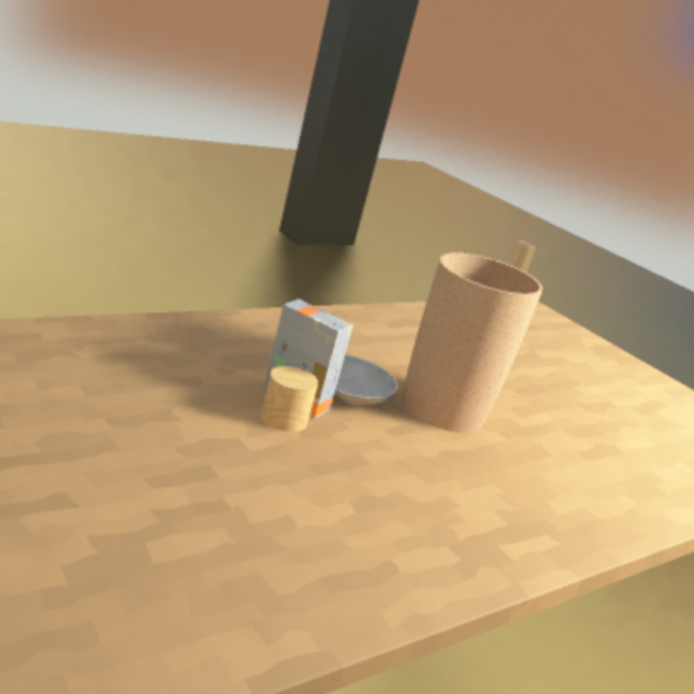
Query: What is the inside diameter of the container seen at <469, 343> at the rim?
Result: 4.9in
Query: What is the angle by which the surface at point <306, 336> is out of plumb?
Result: 0 degrees
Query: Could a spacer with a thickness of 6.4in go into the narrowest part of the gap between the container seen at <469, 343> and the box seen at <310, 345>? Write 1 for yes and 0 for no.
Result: 0
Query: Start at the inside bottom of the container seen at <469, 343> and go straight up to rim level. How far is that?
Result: 7.8in
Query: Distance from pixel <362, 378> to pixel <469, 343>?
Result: 7.0in
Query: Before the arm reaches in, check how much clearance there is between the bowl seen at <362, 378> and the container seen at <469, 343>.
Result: 0.5in
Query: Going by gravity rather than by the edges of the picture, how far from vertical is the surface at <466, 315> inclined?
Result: 0 degrees
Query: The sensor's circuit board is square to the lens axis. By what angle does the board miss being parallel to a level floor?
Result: 67 degrees
